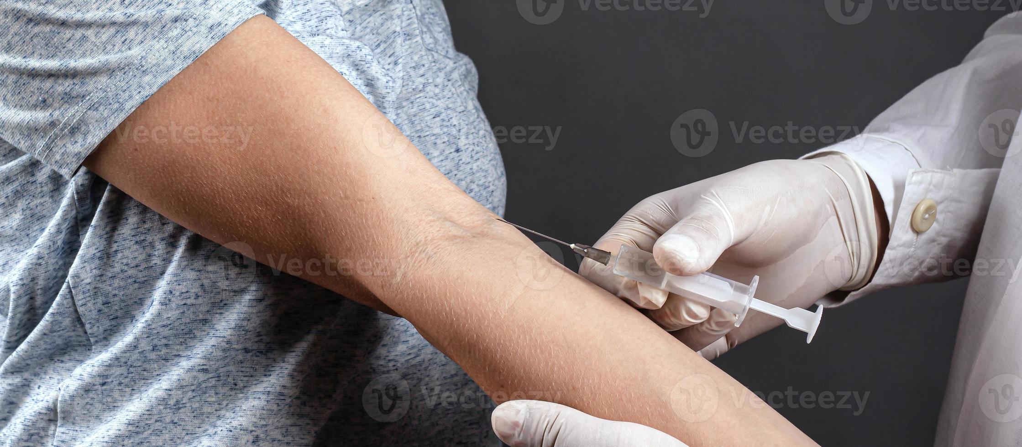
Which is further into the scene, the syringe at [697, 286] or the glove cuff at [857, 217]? The glove cuff is the more distant one.
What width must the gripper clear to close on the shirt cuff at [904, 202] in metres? I'd put it at 0.076 m.
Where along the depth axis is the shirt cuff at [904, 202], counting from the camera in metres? Close to 0.412 m.
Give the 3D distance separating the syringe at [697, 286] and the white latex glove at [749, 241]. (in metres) 0.059 m or so.
